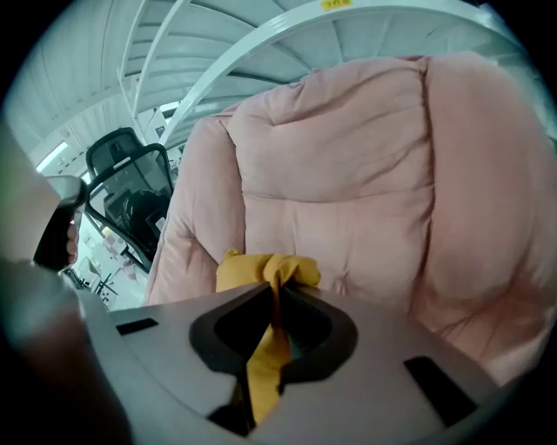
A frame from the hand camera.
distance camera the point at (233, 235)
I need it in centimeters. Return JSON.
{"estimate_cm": 28.5}
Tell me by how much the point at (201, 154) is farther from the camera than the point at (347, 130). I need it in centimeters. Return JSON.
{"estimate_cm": 10.8}
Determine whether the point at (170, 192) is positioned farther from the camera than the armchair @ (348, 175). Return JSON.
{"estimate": true}
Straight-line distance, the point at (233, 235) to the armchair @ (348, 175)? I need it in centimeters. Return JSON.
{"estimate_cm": 25.3}
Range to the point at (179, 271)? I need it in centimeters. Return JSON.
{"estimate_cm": 23.2}
